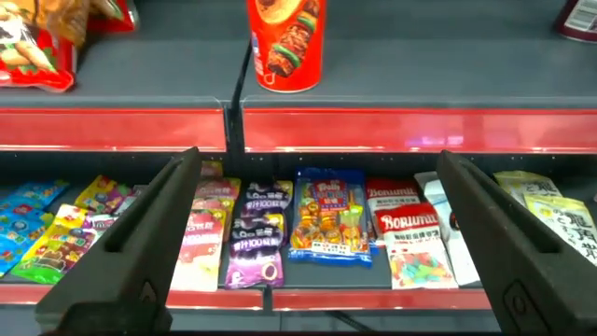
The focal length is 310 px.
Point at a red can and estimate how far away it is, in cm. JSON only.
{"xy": [284, 42], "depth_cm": 25.5}
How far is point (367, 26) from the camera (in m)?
0.403
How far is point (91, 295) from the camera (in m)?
0.065
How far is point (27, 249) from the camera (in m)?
0.651
